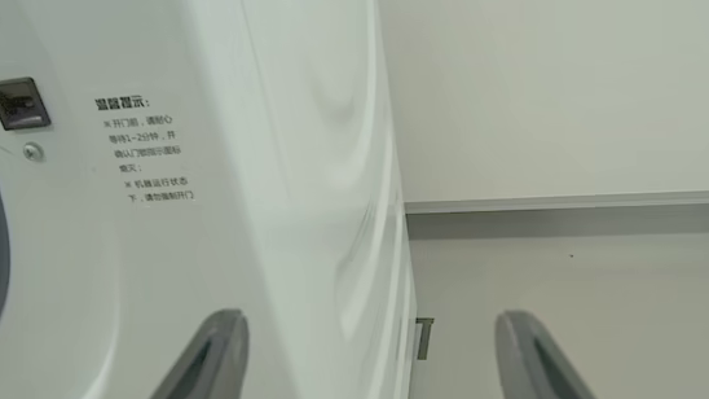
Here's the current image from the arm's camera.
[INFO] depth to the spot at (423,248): 105.4 cm
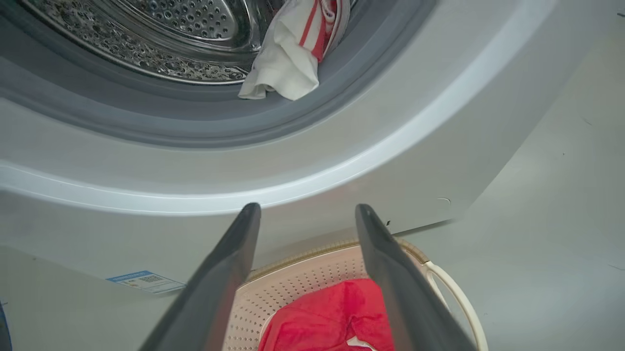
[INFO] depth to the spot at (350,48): 19.7 cm
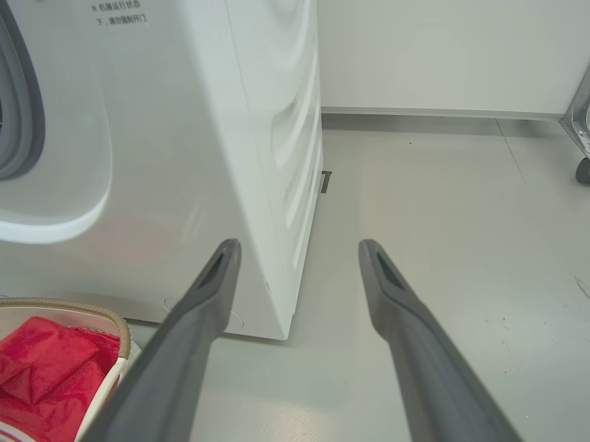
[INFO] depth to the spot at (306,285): 56.2 cm
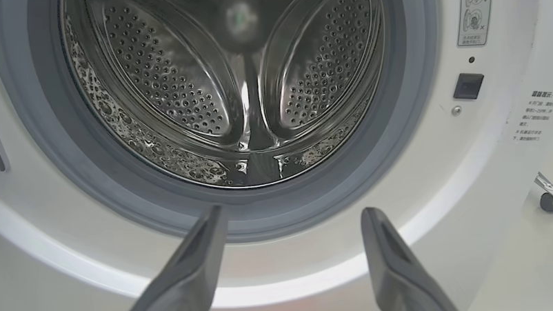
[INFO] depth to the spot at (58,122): 28.5 cm
